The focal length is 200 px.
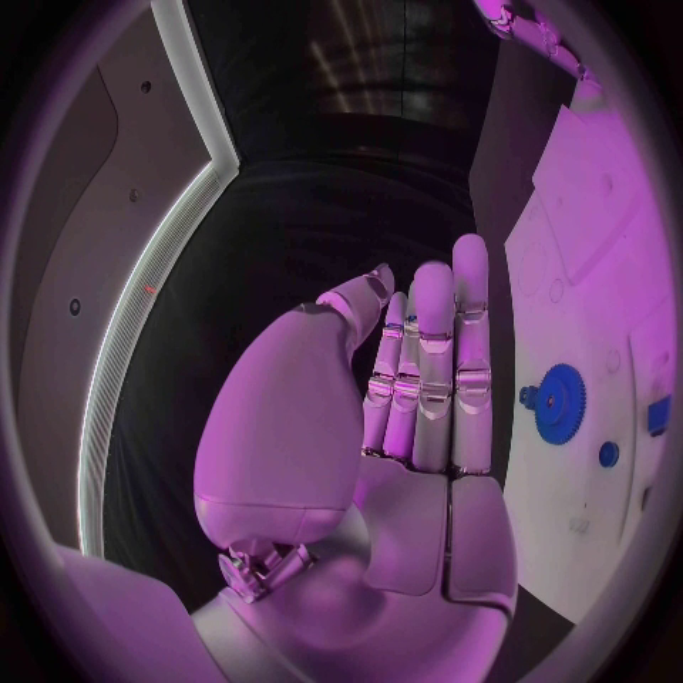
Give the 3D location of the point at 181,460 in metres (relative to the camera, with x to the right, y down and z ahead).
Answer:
(-0.685, 0.393, 0.583)

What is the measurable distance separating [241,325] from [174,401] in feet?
1.464

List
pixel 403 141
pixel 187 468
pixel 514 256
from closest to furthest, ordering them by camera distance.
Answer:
pixel 514 256
pixel 187 468
pixel 403 141

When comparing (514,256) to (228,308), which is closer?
(514,256)

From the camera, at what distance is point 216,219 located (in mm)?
981

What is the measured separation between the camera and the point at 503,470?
7.13 inches

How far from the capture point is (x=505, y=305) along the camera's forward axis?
26.5 centimetres

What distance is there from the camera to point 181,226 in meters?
0.894

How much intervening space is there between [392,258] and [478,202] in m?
0.374

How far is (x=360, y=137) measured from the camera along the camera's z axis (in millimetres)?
857

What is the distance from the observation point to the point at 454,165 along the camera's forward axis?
780mm

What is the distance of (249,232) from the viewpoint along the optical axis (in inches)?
34.68

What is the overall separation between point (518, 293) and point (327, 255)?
2.211ft

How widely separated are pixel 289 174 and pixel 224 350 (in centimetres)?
91.1

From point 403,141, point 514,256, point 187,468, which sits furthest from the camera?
point 403,141

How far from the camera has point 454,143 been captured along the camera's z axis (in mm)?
691

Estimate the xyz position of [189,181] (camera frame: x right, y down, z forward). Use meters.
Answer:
(-1.032, -0.862, 0.870)

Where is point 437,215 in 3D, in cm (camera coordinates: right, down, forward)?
(42.5, -47.1, 76.5)

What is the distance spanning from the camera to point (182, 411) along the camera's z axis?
2.115ft

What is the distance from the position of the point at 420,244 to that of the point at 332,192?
49.4cm

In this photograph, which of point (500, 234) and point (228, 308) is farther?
point (228, 308)

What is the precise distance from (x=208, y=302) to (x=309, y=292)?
0.521 meters

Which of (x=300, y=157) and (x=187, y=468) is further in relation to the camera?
(x=300, y=157)
